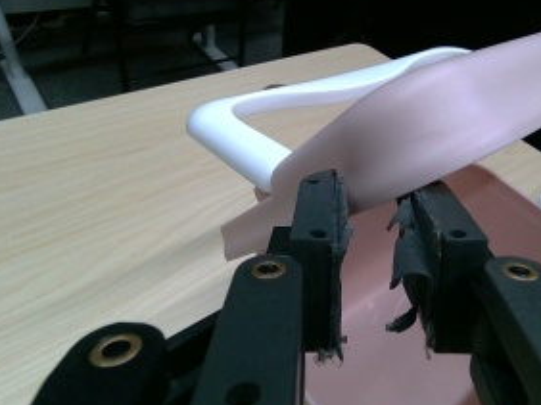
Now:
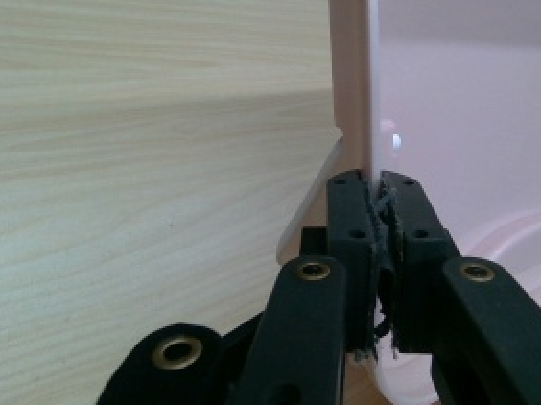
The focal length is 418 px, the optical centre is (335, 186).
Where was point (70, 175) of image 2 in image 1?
[56, 243]
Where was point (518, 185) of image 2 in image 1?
hidden
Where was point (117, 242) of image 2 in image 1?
[96, 274]
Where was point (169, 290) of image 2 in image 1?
[138, 294]
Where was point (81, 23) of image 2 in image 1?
[47, 151]
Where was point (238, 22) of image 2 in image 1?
[162, 115]
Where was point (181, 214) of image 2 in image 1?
[139, 247]
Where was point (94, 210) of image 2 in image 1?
[77, 259]
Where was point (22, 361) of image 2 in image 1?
[44, 357]
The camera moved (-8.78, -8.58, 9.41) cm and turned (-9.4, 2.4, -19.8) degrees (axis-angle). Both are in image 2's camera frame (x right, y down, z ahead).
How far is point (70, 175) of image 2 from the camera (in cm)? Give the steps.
Same point in image 1: (56, 243)
Lens distortion: small
Corrected for the turn = (56, 243) rotated by (9.4, -2.4, 19.8) degrees = (36, 71)
Shift in y = 71 - 175 = -104 px
Pixels from centre = 71 - 186 = -115 px
Depth = (focal length * move down - pixels from centre * move ahead) / shift = (418 * (-8.58) - (-115) * 9.41) / (-104) = (-3586.44 - (-1082.15)) / (-104) = -2504.29 / (-104) = 24.1 cm
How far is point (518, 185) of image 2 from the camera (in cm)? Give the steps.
Same point in image 1: hidden, so can't triangulate
Estimated depth: about 22.4 cm
